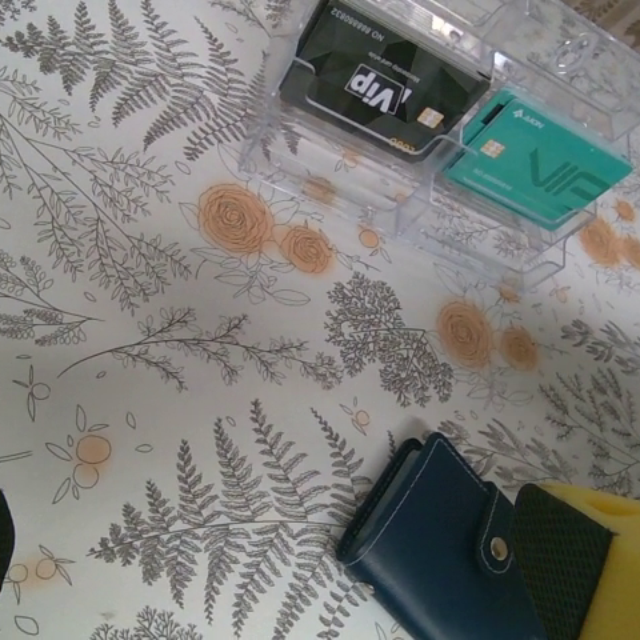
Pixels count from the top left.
Operator: A hand reaching in from which edge of the photo is more likely to knock the card holder at pixel (426, 539), left or right? Answer in JSON.
Robot: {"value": "right"}
Operator: To grab the teal credit card at pixel (538, 166) from the side while staying clear of the black VIP card at pixel (360, 76), approach from its left or right side, camera's view? Answer in JSON.
Robot: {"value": "right"}
Operator: Want the teal credit card at pixel (538, 166) farther from the image centre? Push it from which side, right or left? Answer in JSON.
Robot: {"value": "left"}
